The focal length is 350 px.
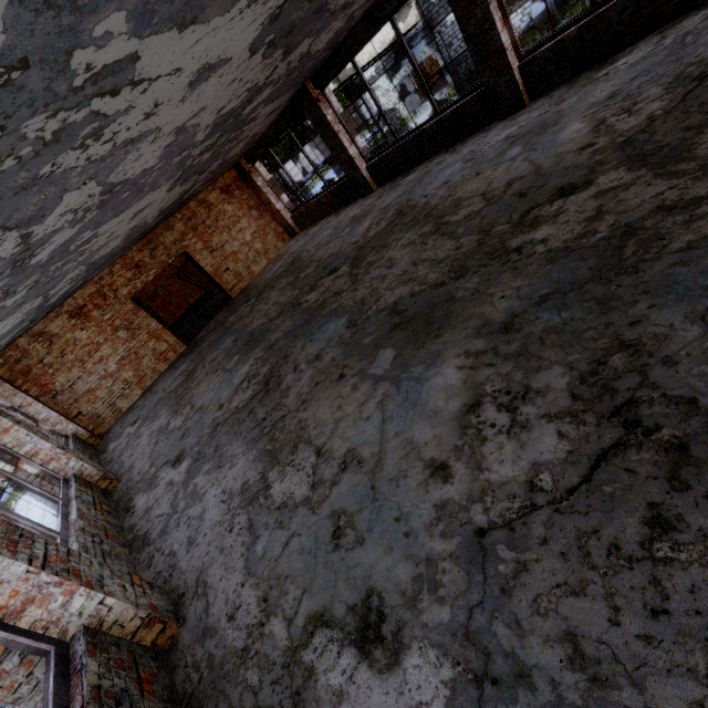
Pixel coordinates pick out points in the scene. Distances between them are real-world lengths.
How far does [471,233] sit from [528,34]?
2268 centimetres

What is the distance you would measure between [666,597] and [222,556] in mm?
3169

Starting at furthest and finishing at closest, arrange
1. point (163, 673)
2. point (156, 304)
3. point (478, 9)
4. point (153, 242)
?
point (156, 304) → point (153, 242) → point (478, 9) → point (163, 673)

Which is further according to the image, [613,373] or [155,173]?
[155,173]

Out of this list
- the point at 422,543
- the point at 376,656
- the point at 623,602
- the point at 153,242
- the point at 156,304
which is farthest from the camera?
the point at 156,304

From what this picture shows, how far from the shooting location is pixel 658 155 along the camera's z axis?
11.1ft

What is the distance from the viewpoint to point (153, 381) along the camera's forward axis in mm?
11305

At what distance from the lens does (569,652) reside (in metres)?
1.46

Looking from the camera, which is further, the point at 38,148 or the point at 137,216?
the point at 137,216

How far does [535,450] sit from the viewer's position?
213 cm

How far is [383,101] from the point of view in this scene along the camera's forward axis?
2806 cm

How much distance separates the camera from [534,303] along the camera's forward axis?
3.01 meters

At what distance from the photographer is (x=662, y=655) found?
1307 mm

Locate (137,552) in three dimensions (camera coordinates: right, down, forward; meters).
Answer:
(-2.60, 2.39, 4.25)

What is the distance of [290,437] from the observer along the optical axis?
394 cm

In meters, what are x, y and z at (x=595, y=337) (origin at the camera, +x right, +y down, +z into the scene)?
(1.65, -0.11, 2.41)

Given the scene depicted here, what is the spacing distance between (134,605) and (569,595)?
3.04 m

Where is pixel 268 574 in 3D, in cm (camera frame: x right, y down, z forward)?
(-67, 171, 275)

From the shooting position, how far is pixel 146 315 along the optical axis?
11227 mm

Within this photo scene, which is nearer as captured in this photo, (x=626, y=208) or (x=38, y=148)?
(x=38, y=148)

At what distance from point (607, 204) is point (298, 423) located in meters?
3.82

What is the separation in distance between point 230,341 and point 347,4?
681 cm

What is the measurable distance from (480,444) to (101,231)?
7.17 meters
